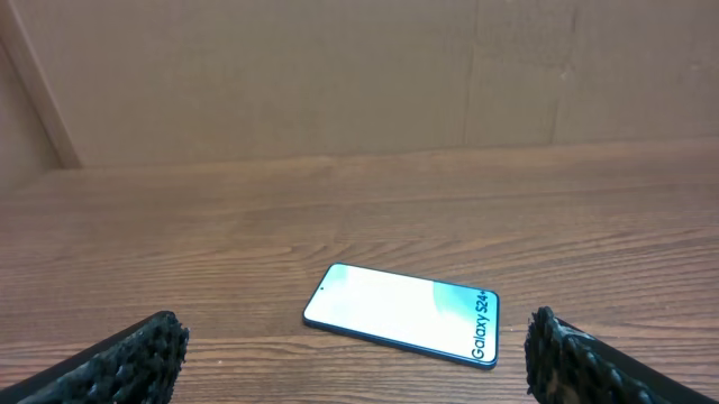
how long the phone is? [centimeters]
Judging from the image, the phone is about 15.5 centimeters long.

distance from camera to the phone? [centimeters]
The camera is separated from the phone by 29.9 centimeters.

